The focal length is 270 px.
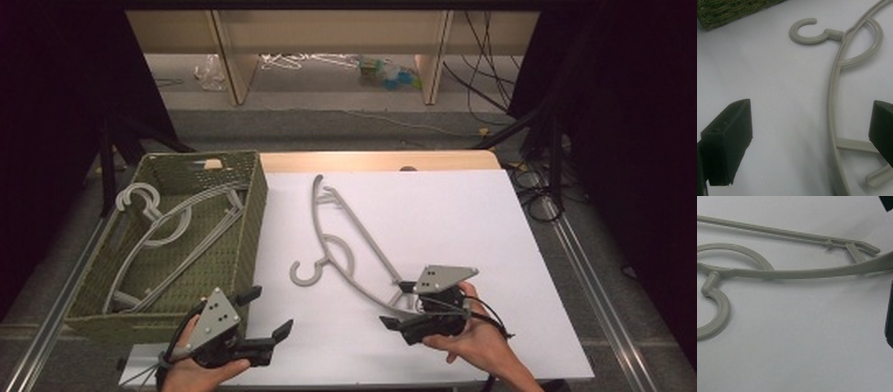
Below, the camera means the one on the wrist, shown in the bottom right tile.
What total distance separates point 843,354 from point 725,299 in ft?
0.393

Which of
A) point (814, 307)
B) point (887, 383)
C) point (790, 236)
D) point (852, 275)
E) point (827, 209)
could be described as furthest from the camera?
point (827, 209)

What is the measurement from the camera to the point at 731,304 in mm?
266

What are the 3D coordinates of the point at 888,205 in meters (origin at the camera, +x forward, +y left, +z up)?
(0.279, -0.093, 0.089)

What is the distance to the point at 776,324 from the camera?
0.832 feet

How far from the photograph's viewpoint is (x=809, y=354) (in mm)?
234

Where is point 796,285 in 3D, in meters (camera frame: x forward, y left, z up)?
(0.295, -0.001, 0.009)

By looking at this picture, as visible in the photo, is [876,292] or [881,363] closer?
[881,363]

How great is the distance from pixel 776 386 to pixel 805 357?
35 mm

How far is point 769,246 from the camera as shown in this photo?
0.342 m

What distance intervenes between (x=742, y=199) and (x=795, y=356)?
308 millimetres

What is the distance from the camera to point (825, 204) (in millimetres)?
440

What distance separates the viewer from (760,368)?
22.0cm

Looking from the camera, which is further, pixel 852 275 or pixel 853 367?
pixel 852 275

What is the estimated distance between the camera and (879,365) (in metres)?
0.235

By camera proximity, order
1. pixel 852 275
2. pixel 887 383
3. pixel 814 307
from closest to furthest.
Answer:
pixel 887 383 < pixel 814 307 < pixel 852 275

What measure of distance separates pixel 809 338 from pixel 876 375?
59 millimetres

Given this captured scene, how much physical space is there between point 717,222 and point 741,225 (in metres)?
0.035

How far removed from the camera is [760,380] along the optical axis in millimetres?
213

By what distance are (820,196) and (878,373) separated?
326 mm

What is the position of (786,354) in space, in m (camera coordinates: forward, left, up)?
(0.232, 0.008, -0.051)

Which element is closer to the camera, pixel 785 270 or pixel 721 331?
pixel 721 331

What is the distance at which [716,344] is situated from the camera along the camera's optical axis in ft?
0.757
